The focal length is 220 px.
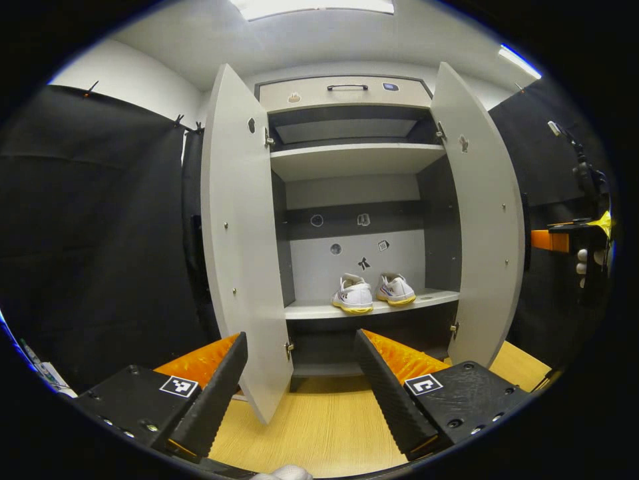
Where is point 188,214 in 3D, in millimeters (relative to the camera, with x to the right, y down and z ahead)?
(-663, -150, 925)

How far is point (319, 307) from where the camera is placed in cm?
56.5

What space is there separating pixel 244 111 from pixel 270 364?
0.547m

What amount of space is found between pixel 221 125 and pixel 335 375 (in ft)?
2.202

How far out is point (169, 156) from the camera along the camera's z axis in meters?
0.802

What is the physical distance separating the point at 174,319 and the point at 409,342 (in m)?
0.973

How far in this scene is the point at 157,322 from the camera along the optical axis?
66.6cm

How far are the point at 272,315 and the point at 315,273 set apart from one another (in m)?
0.334

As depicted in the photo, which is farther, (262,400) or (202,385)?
(262,400)

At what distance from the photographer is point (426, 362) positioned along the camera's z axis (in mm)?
87

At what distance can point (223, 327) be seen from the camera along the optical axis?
0.725 ft

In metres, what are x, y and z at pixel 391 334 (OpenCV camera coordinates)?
(0.226, 0.329, 0.575)

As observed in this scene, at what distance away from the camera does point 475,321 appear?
0.348 m

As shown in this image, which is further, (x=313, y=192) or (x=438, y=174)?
(x=313, y=192)

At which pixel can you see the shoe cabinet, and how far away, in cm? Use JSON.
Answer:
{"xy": [347, 97], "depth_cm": 44.2}

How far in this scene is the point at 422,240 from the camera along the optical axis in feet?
2.313

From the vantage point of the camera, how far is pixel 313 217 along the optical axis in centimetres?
71.2
